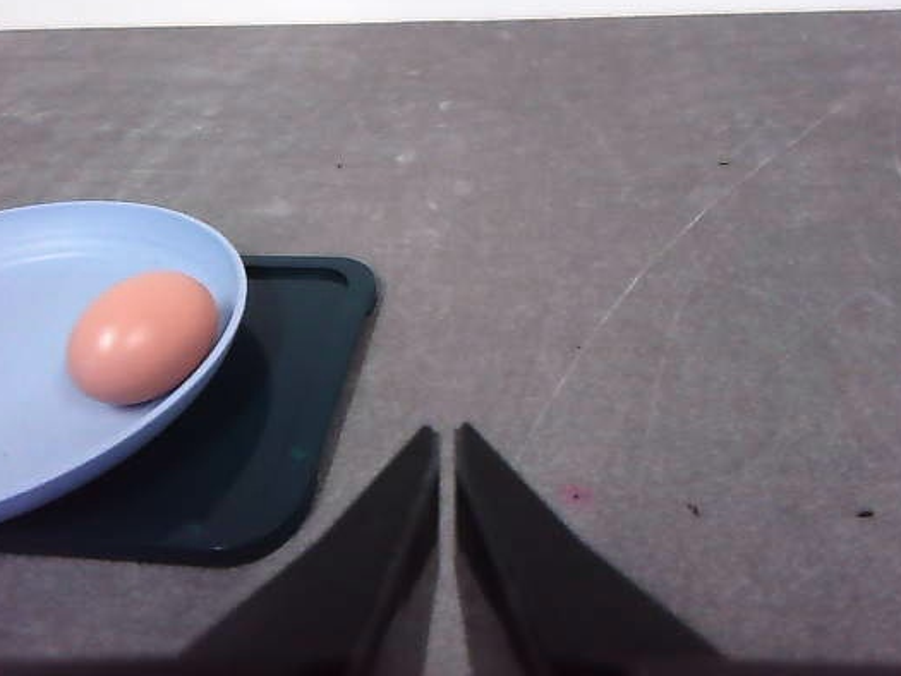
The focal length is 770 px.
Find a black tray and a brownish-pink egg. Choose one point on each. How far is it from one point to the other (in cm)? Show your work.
Black tray: pixel (217, 491), depth ≈ 26.2 cm
Brownish-pink egg: pixel (145, 333), depth ≈ 27.6 cm
Difference across the image ≈ 6.0 cm
Depth difference = 27.6 - 26.2 = 1.4 cm
Distance = √(difference across the image² + depth difference²) = √(6.0² + 1.4²) = 6.2 cm
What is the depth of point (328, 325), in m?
0.34
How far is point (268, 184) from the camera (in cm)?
45.7
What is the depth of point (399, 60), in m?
0.63
